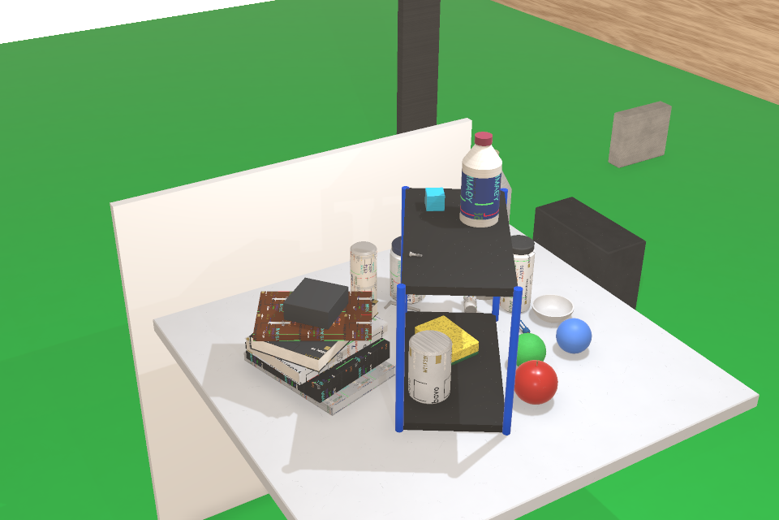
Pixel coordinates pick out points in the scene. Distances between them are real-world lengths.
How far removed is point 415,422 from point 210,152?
2.903m

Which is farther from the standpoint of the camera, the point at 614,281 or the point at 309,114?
the point at 309,114

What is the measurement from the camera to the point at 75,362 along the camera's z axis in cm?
306.4

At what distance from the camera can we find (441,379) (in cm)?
172.3

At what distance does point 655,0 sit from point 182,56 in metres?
2.549

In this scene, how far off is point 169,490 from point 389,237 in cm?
80.1

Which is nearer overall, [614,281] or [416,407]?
[416,407]

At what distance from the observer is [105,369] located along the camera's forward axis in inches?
119.55

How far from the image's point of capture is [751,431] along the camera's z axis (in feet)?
9.203

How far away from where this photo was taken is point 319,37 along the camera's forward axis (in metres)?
5.745

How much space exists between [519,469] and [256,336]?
0.498 metres

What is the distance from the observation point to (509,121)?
185.26 inches

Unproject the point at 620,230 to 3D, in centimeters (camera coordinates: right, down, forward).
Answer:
(73.3, -9.4, 319.5)

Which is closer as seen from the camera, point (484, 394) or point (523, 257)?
point (484, 394)

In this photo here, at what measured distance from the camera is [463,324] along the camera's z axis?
1.959 meters

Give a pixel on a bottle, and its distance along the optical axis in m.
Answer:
[480,184], 1.688 m

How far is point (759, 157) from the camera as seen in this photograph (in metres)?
4.378

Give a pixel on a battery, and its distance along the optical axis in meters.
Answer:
(470, 304), 2.003 meters

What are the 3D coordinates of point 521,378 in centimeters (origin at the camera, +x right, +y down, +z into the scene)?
(22.8, 20.4, 174.3)
